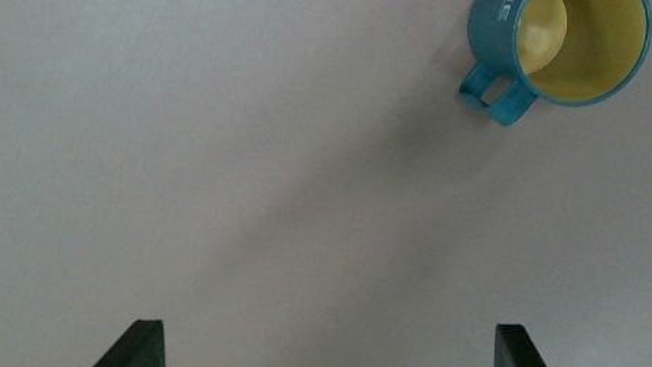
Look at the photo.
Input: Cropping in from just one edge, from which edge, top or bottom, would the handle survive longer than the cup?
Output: top
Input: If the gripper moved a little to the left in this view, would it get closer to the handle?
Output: no
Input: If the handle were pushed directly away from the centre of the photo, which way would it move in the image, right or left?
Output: right
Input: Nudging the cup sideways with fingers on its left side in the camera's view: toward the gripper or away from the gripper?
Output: away from the gripper
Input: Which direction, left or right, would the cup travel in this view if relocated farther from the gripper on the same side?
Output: right
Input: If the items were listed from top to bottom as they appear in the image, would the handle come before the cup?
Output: no
